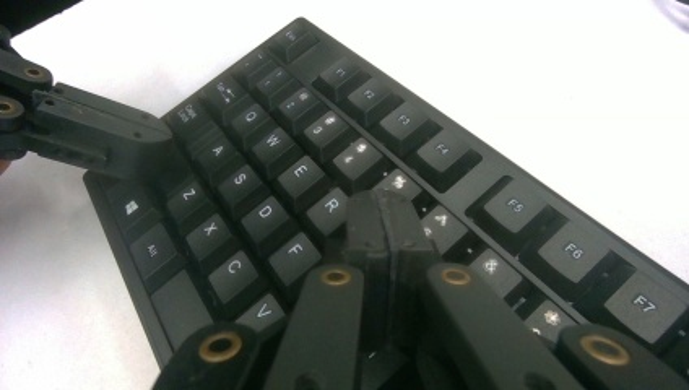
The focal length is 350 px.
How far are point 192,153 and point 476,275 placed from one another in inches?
4.76

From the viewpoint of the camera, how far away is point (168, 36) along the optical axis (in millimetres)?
222

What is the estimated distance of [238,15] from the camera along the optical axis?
0.219 m

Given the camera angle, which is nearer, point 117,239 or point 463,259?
point 463,259

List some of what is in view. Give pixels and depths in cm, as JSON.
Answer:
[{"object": "keyboard", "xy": [268, 171], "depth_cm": 13.1}]

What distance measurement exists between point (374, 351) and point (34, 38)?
320mm

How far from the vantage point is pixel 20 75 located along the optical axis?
0.114 metres

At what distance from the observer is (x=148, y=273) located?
4.83 inches

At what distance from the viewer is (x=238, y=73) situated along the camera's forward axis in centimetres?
16.3

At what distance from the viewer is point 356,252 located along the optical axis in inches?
2.96

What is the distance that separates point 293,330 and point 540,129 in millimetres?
131

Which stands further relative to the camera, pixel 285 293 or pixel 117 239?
pixel 117 239

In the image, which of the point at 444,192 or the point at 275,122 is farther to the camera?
the point at 275,122

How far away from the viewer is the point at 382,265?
0.076 metres

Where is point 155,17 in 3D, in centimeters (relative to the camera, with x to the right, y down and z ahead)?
(-12.7, -12.1, 23.6)

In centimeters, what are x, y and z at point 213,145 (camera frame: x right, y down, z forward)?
(-5.2, -2.1, 14.2)

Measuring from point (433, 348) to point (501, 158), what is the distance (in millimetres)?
71

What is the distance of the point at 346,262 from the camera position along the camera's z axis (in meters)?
0.076
